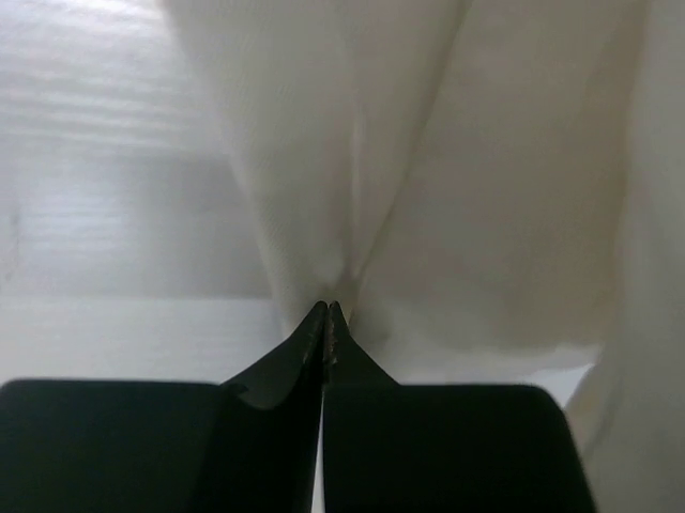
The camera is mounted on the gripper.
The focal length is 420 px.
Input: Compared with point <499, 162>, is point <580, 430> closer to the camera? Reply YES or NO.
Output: NO.
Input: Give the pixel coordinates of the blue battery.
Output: I can't spot any blue battery.
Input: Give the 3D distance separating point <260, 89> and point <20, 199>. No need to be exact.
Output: About 7cm.
